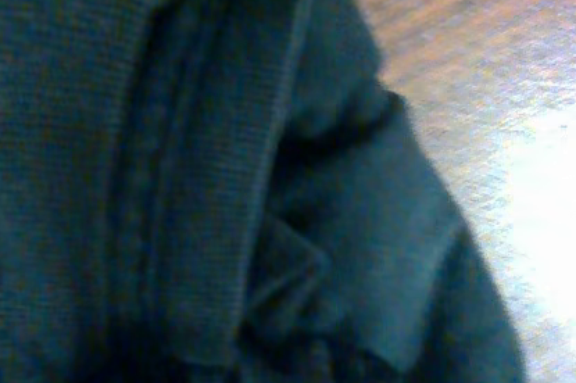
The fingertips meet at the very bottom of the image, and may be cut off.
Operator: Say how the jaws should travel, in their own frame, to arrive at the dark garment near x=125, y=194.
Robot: Left: 0.022 meters; up: 0.040 meters; forward: 0.006 meters
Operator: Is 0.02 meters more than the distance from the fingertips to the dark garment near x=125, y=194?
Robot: No
